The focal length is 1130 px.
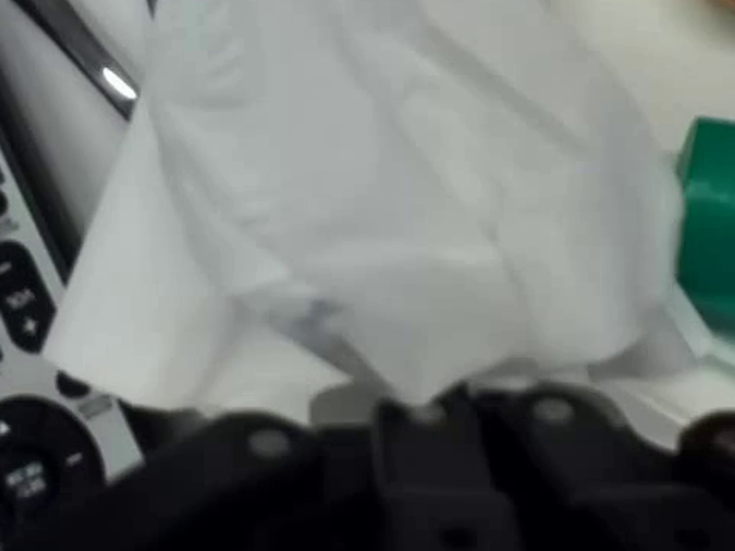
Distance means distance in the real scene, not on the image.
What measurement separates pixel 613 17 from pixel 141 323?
0.330 feet

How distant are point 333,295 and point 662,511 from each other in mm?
50

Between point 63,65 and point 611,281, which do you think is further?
point 63,65

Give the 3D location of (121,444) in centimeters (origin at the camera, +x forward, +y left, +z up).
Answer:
(19.6, 4.3, -3.0)

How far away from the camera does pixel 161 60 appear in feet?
0.474

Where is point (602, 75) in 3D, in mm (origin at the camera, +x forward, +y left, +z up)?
(148, -29, 26)

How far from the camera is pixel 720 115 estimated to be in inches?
7.80

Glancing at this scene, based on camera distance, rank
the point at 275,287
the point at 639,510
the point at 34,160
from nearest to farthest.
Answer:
the point at 639,510, the point at 275,287, the point at 34,160

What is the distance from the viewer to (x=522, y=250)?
143 millimetres

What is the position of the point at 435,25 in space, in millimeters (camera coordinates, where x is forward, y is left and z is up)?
(144, -8, 32)

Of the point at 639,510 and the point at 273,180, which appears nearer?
the point at 639,510

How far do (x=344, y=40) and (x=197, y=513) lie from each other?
6.5 centimetres

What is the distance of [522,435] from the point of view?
0.127 meters

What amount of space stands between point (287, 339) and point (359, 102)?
1.28 inches

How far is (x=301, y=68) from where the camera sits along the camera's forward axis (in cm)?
14.3

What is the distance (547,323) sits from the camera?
143 millimetres

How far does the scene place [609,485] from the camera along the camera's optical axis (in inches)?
4.46

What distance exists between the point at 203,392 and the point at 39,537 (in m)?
0.052

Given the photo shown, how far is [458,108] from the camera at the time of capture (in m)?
0.143

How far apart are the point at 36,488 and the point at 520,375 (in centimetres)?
9.8

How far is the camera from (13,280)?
0.647 ft

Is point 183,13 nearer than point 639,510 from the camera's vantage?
No

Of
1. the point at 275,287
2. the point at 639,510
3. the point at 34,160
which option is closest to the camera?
the point at 639,510
